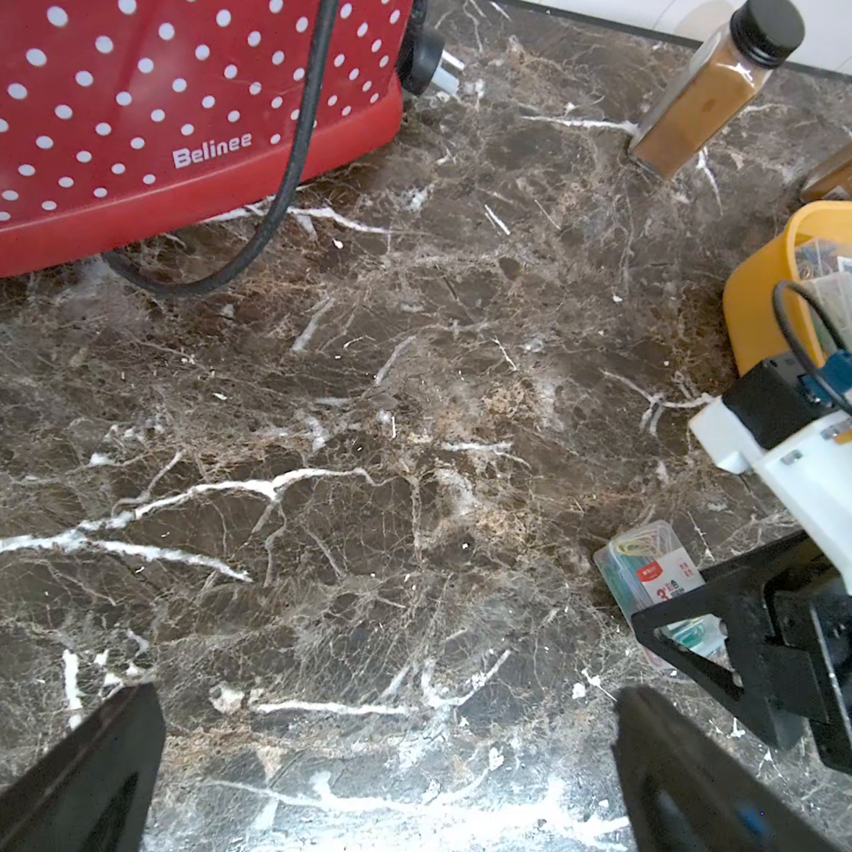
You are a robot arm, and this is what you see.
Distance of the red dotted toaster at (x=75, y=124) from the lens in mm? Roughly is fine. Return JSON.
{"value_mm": 204}

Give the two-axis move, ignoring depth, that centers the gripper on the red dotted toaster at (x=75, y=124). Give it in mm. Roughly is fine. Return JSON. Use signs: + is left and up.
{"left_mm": 130, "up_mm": 105}

